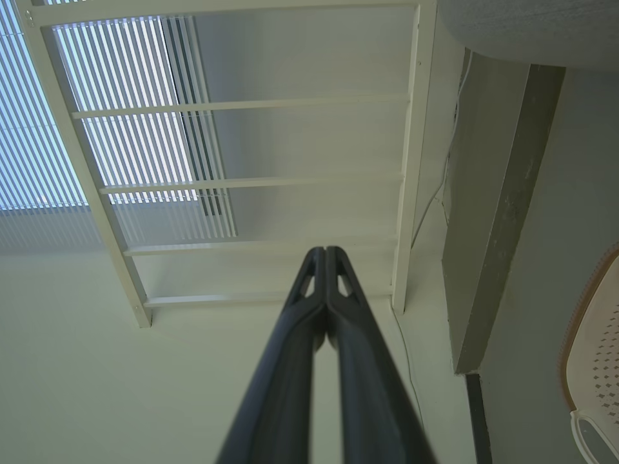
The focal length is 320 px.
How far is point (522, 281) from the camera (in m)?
0.76
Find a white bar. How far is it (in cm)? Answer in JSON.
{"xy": [365, 100], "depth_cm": 76.7}
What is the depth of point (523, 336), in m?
0.76
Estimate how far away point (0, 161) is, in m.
1.03
